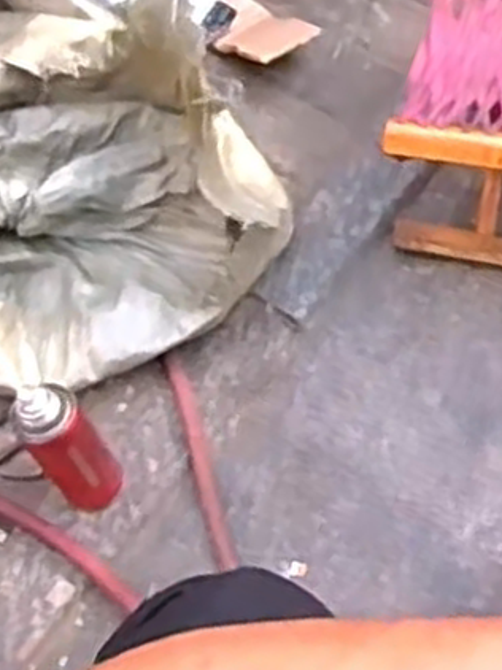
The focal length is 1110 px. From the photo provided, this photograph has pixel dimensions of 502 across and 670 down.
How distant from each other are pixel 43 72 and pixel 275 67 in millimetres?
308

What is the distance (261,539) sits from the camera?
40.97 inches

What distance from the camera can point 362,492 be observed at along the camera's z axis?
1055mm

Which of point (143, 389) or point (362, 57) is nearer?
point (143, 389)

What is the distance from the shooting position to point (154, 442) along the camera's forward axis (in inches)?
43.81

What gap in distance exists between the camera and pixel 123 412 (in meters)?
1.133

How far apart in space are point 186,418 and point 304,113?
413mm

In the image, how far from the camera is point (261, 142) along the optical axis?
1292 millimetres

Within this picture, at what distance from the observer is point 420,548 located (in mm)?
1012

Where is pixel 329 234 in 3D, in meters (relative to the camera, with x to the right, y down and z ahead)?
(0.086, -0.110, 1.207)

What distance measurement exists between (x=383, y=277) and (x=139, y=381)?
0.913 ft

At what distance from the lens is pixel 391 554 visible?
1015mm

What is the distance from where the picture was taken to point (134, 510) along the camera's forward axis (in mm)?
1081

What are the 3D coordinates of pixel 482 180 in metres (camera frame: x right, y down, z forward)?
(0.248, -0.166, 1.173)

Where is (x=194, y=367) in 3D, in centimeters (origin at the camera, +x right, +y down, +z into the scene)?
(-5.6, 3.3, 114.2)

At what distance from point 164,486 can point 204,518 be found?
54 mm

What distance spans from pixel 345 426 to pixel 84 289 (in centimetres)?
30.6

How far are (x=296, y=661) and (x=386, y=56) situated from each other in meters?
1.049

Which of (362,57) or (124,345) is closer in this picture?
(124,345)

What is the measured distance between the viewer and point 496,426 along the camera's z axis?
1063 millimetres
